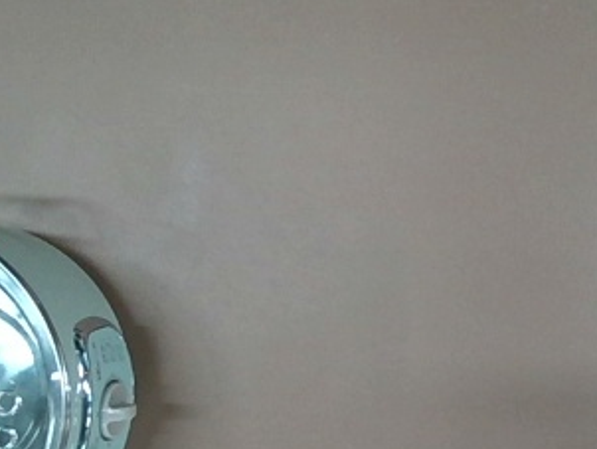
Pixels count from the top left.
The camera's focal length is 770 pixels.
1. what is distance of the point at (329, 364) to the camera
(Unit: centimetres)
60.6 centimetres
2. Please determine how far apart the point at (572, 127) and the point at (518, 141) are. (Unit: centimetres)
4.5 centimetres
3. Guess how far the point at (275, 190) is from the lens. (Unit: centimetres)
62.6 centimetres
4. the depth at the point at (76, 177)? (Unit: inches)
25.4 inches
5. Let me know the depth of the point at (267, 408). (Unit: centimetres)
60.7 centimetres
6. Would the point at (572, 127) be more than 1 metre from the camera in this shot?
Nope
